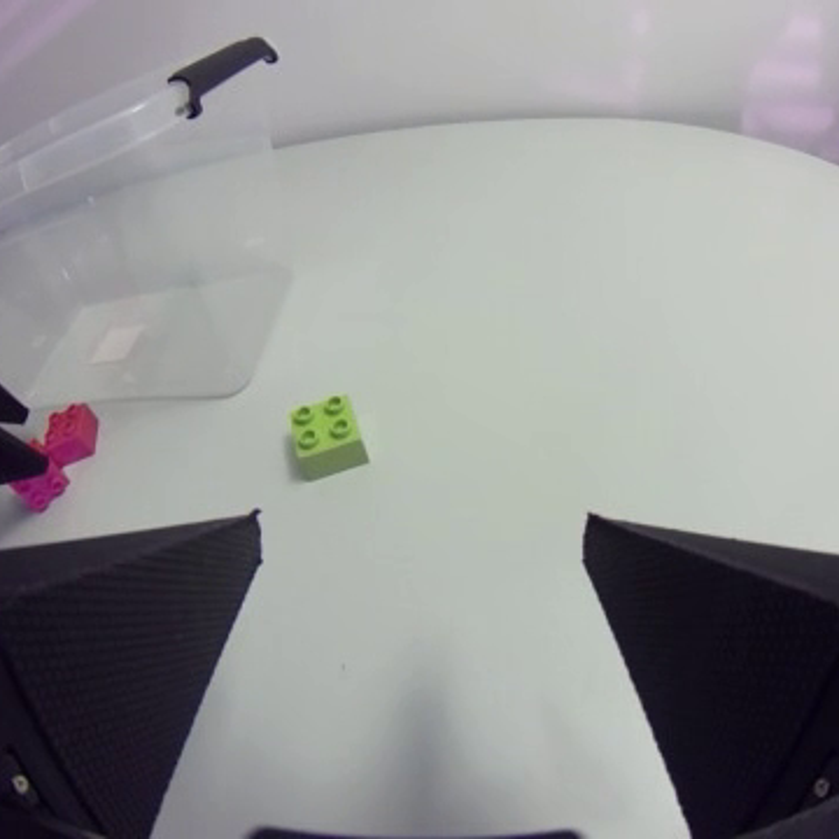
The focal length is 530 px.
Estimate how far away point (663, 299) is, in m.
0.313
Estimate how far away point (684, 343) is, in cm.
28.4
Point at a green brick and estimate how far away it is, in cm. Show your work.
Location: (322, 422)
Edge pixels: (315, 404), (336, 471)
Span in pixels = √((336 - 315)² + (471 - 404)²) = 70 px
Actual span ≈ 3.5 cm
Distance from the camera = focal length × actual span / span in pixels = 530 × 3.5 / 70 = 26.5 cm
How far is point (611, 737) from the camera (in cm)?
15.3
